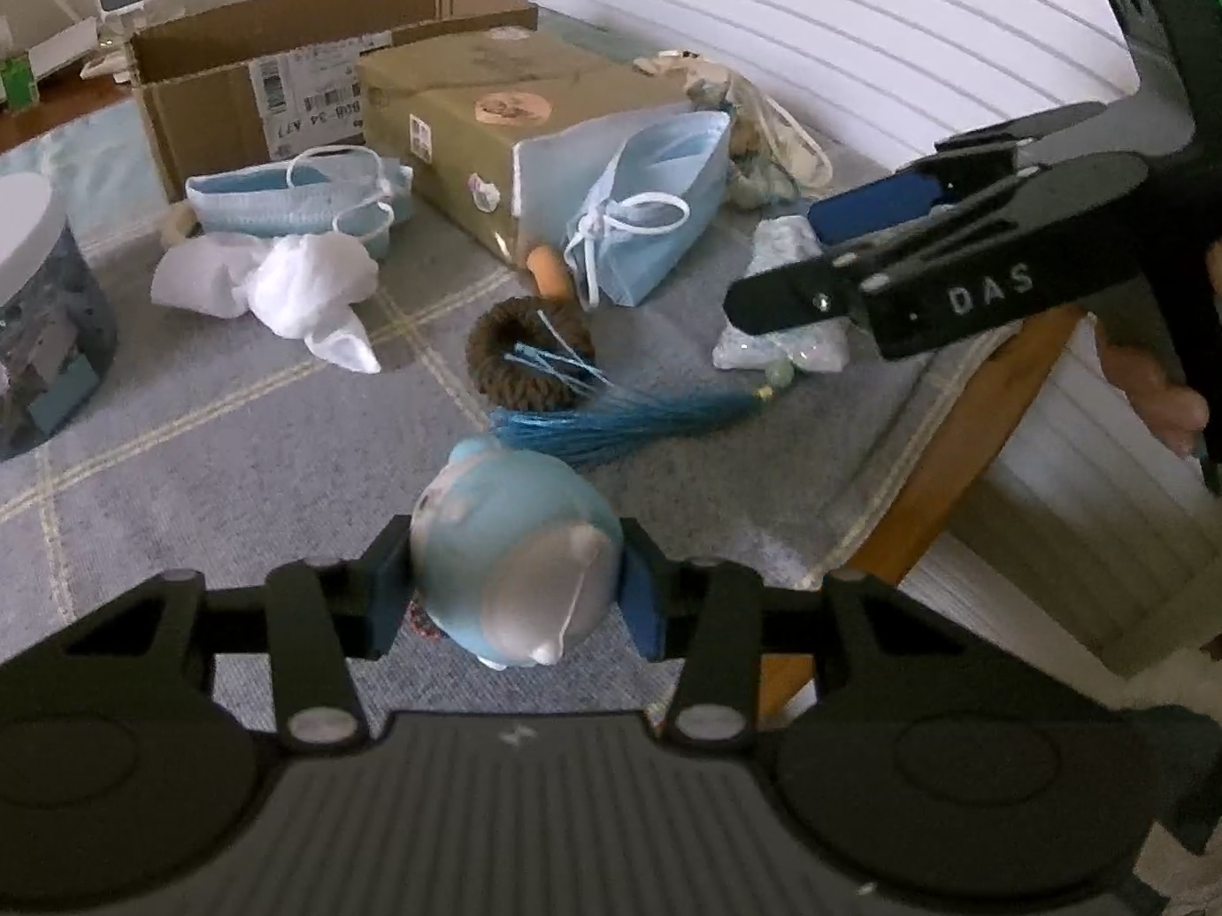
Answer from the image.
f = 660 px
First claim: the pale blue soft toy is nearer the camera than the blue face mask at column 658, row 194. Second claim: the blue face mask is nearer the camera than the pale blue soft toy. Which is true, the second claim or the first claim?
The first claim
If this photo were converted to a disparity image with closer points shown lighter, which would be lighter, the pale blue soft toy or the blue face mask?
The pale blue soft toy
